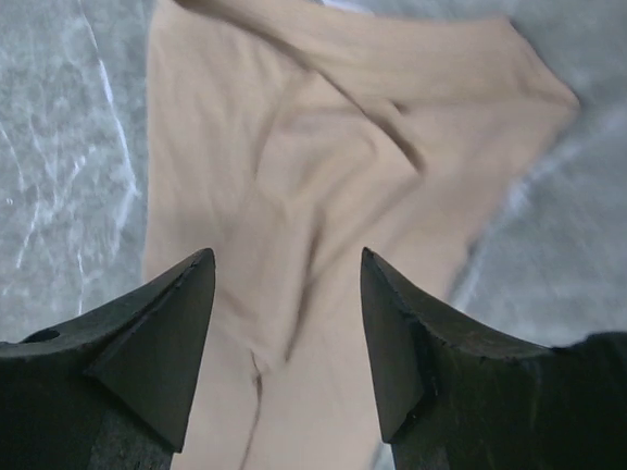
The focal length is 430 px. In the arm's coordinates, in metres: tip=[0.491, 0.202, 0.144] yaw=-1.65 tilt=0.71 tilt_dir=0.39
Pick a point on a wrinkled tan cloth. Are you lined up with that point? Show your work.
Wrinkled tan cloth: at (314, 144)
Spot straight below the gripper: (370, 187)
Gap right in the image ≈ -0.036 m
Gap up in the image ≈ 0.025 m
Image right, in the arm's axes = (cos(yaw), sin(yaw)) = (cos(-1.65), sin(-1.65)) = (-0.079, -0.997)
Image up, in the arm's axes = (-sin(yaw), cos(yaw)) = (0.997, -0.079)
Move = gap right * image right + gap up * image up = -0.036 * (-0.079, -0.997) + 0.025 * (0.997, -0.079) = (0.028, 0.034) m
Target = tip + move = (0.491, 0.202) + (0.028, 0.034) = (0.519, 0.236) m
Length of the move = sqrt(0.028^2 + 0.034^2) = 0.044 m
Lined up (within 0.02 m)? 0.044 >= 0.02, so no
